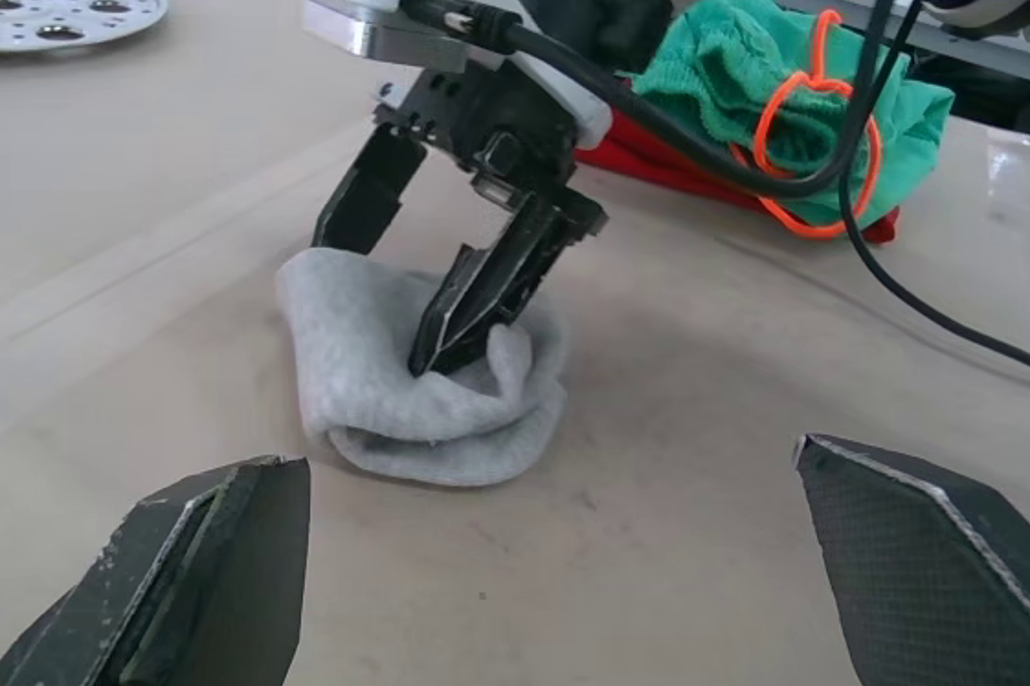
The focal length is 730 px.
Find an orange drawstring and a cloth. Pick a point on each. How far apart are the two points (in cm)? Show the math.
Orange drawstring: at (823, 85), depth ≈ 37.5 cm
Cloth: at (472, 428), depth ≈ 24.5 cm
Difference in the image plane ≈ 25.8 cm
Depth difference = 37.5 - 24.5 = 13.0 cm
Distance = √(difference in the image plane² + depth difference²) = √(25.8² + 13.0²) = 28.9 cm
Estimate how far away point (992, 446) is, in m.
0.30
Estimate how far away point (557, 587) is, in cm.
22.2
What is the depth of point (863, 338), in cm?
35.1
